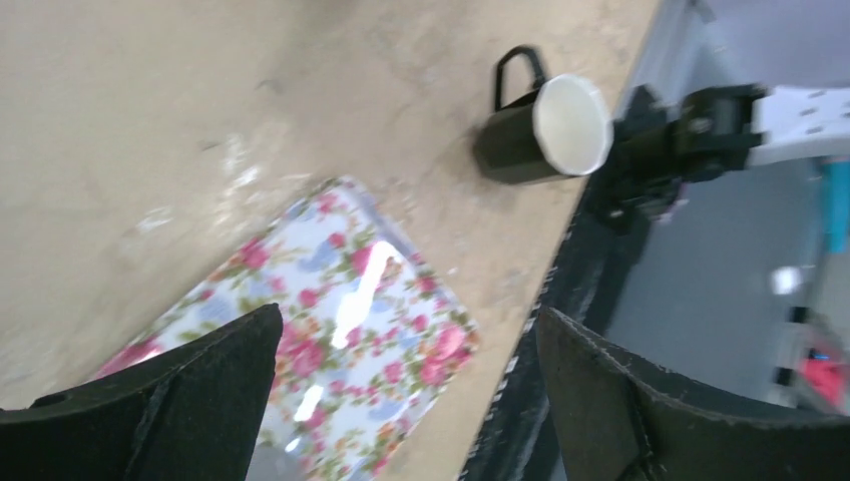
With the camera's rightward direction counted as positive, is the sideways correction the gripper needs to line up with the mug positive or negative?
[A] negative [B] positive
B
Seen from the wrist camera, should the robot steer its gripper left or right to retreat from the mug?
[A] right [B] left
B
